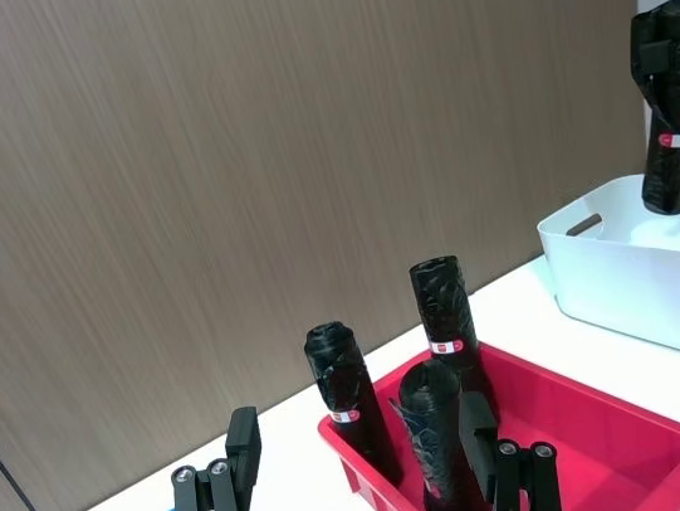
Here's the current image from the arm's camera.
The spot at pixel x=215, y=418 is how far from the camera?
A: 2410 mm
B: 4929 mm
C: 1179 mm
D: 576 mm

D

At what distance from the camera does the spot at pixel x=244, y=225 appear?
A: 306 mm
B: 1022 mm
C: 559 mm

C

Find the depth of the spot at pixel x=661, y=374.
A: 218 mm
B: 470 mm
C: 320 mm

B

Find the distance between the spot at pixel x=108, y=129 and the camera.
A: 1618 mm
B: 886 mm
C: 485 mm
D: 2955 mm

C

Range to the spot at pixel x=25, y=228?
A: 466 mm
B: 107 mm
C: 974 mm
D: 223 mm

A

I want to know how far the spot at pixel x=241, y=88 is from the camera.
A: 536 mm
B: 768 mm

A

